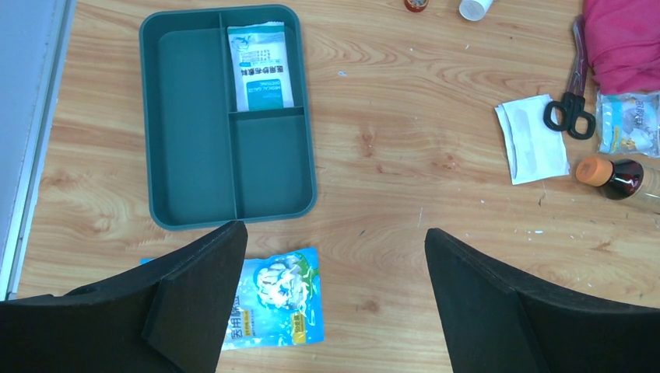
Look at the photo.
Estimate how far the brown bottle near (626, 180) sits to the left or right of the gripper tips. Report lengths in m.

0.287 to the right

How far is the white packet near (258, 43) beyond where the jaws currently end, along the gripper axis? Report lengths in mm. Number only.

263

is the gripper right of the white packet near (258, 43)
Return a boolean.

true

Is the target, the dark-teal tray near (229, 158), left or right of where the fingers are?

left

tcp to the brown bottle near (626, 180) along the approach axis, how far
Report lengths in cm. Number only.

14.3

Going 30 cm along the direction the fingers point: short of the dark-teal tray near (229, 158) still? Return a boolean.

false

